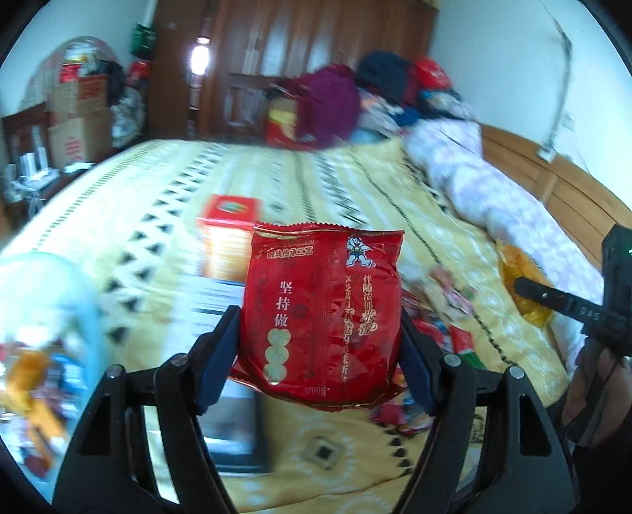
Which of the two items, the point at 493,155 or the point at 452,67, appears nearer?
the point at 493,155

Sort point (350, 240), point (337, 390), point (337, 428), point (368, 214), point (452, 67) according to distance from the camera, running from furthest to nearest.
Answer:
point (452, 67) → point (368, 214) → point (337, 428) → point (350, 240) → point (337, 390)

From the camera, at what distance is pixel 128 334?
265 millimetres

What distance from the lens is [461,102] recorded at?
1.16 metres

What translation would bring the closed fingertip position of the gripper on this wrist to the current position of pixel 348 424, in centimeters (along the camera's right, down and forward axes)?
(4.7, 18.2, 11.6)

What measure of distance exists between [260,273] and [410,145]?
125.9 cm

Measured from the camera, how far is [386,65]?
1335mm

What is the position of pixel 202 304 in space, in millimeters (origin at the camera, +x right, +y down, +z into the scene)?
(-175, 83, 353)

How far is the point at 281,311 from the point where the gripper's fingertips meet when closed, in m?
0.03

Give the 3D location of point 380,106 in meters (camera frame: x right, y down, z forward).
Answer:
(0.480, -1.004, 1.418)

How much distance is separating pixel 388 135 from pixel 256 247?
1.59 metres

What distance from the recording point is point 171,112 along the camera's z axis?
1787 mm

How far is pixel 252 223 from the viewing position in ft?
0.98

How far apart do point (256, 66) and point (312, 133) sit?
2.726 ft

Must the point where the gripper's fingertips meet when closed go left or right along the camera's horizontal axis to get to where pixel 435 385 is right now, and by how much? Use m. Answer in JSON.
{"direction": "right", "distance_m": 0.039}

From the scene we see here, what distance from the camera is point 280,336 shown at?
0.10 m

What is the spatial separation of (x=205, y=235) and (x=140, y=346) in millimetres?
188

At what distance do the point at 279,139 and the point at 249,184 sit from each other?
1015 mm

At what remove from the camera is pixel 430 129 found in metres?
1.01

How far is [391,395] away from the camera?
84 mm

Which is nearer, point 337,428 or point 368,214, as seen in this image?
point 337,428

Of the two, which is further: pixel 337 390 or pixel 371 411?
pixel 371 411

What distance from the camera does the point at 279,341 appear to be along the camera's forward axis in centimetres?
9.4

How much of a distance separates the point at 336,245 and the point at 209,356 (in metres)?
0.07

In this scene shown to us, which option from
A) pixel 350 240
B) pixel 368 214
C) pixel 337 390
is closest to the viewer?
pixel 337 390

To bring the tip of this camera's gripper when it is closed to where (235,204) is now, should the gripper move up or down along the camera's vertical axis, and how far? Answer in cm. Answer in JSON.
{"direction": "up", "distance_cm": 10.2}

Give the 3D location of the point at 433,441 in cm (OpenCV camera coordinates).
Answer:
(3.0, 4.7, 4.0)
